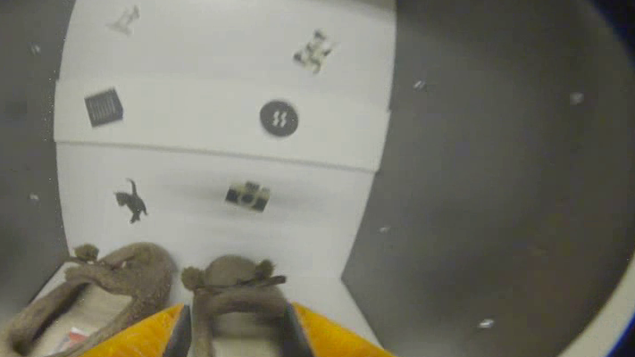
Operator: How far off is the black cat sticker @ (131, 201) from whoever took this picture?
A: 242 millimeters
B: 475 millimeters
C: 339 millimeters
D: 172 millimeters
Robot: A
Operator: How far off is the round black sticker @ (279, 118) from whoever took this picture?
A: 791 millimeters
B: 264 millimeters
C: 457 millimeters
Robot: B
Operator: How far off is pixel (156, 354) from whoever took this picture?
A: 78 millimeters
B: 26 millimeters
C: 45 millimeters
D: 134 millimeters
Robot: A
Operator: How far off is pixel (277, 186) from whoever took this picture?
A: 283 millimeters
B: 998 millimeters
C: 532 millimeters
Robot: A
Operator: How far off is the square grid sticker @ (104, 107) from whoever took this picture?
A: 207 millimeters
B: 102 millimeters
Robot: A
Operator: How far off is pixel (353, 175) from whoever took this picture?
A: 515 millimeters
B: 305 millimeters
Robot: B
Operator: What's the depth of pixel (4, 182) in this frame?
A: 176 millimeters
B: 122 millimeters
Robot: B
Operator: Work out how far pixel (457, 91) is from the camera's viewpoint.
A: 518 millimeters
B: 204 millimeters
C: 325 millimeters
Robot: B
